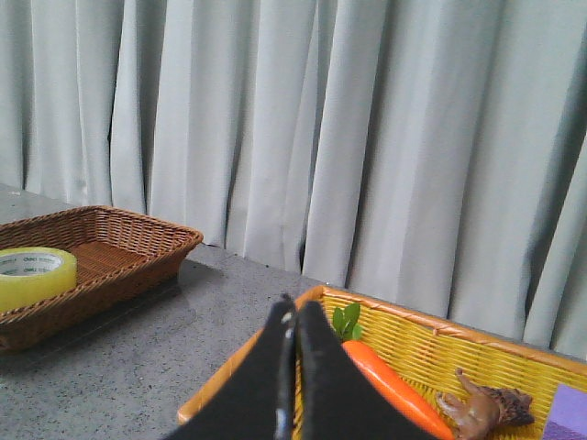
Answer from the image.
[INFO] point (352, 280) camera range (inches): 29.9
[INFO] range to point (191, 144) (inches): 31.3
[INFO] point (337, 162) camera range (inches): 27.6
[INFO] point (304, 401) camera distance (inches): 3.1
